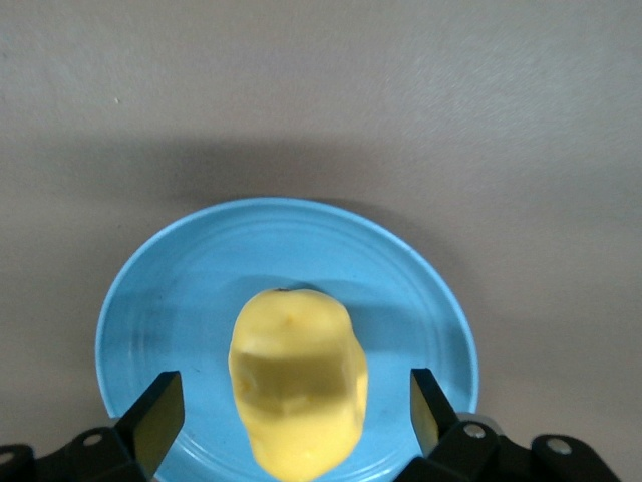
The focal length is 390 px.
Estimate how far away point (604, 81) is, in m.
0.17
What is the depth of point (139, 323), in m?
0.21
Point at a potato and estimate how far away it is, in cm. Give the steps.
Location: (298, 392)
Edge pixels: (232, 387), (367, 383)
Apparent size = √((367 − 232)² + (387 − 383)²) = 135 px
True size ≈ 6.3 cm
Depth = focal length × true size / apparent size = 390 × 6.3 / 135 = 18.2 cm
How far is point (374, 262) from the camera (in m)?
0.19
